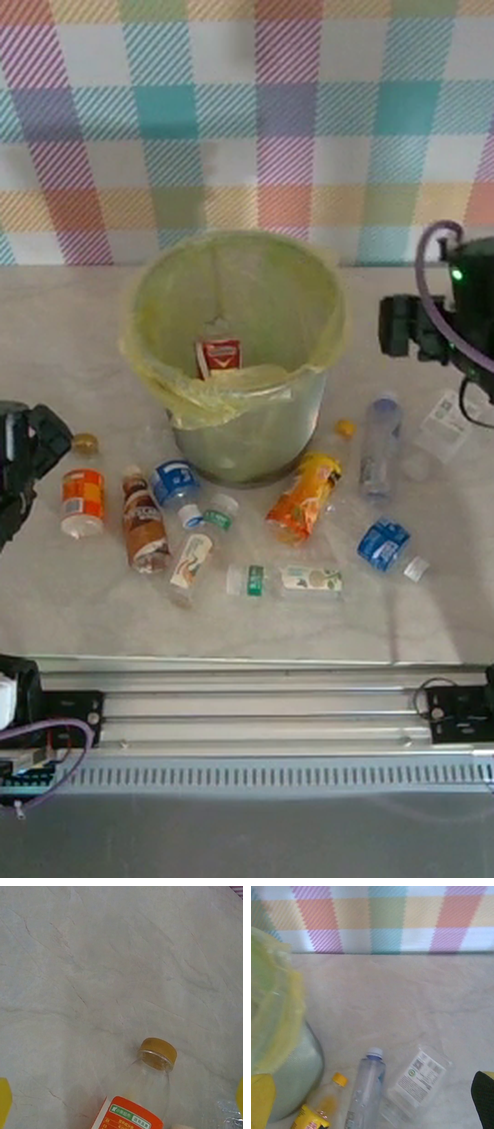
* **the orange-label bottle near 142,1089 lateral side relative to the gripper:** right
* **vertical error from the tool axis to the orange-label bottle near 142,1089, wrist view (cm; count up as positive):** -12.0
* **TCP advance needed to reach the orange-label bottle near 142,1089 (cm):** 11.2
